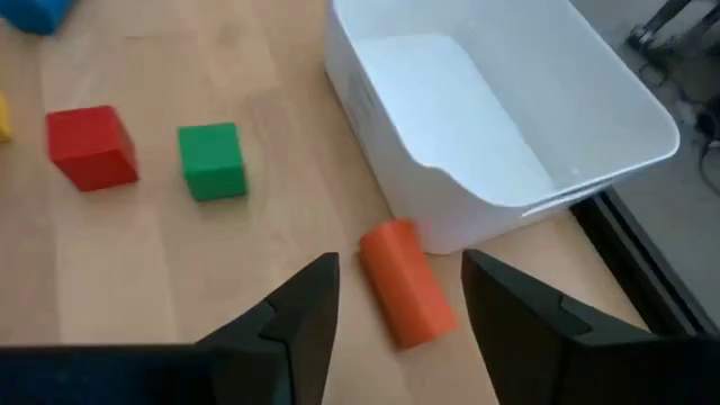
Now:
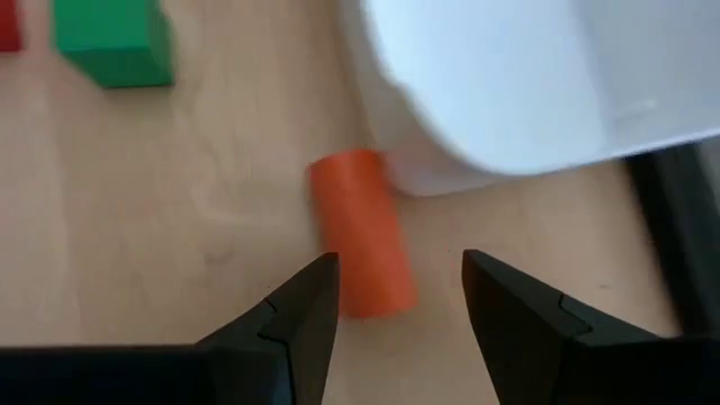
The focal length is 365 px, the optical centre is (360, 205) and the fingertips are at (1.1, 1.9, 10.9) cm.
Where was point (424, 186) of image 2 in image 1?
[447, 240]
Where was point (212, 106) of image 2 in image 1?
[277, 206]
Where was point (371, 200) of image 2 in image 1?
[411, 253]
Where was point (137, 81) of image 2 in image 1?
[226, 193]
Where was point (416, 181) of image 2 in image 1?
[441, 237]
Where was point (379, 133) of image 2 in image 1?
[402, 211]
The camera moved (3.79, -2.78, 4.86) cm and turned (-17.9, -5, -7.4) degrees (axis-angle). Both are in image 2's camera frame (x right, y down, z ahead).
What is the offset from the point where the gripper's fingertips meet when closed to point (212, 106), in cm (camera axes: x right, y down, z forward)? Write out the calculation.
Match in image 1: (277, 206)
Lens distortion: small
Without the rotation = (277, 206) rotated by (17.9, 5, 7.4) degrees = (315, 80)
Disparity in x = 315 - 212 = 103 px
Pixels from centre = 315 - 360 = -45 px
Depth = (focal length * move right - pixels from centre * move ahead) / disparity = (365 * 3.79 - (-45) * 4.86) / 103 = (1383.35 - (-218.7)) / 103 = 1602.05 / 103 = 15.6 cm
Right of the camera = (x - centre x) * depth / focal length = (212 - 360) * 15.6 / 365 = -6.3 cm
Down from the camera = (y - centre y) * depth / focal length = (106 - 205) * 15.6 / 365 = -4.2 cm
From the fingertips = (right, down, depth) - fingertips = (-6.3, -4.2, 15.6) - (1.1, 1.9, 10.9) = (-7.4, -6.1, 4.7) cm
If I closed now, would that point be between the fingertips? no
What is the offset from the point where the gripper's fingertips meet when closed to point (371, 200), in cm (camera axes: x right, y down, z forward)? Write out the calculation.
Match in image 1: (411, 253)
Lens distortion: small
Without the rotation = (411, 253) rotated by (17.9, 5, 7.4) degrees = (445, 147)
Disparity in x = 445 - 371 = 74 px
Pixels from centre = 445 - 360 = 85 px
Depth = (focal length * move right - pixels from centre * move ahead) / disparity = (365 * 3.79 - 85 * 4.86) / 74 = (1383.35 - 413.1) / 74 = 970.25 / 74 = 13.1 cm
Right of the camera = (x - centre x) * depth / focal length = (371 - 360) * 13.1 / 365 = 0.4 cm
Down from the camera = (y - centre y) * depth / focal length = (200 - 205) * 13.1 / 365 = -0.2 cm
From the fingertips = (right, down, depth) - fingertips = (0.4, -0.2, 13.1) - (1.1, 1.9, 10.9) = (-0.7, -2.1, 2.2) cm
If I closed now, would that point be between the fingertips? no
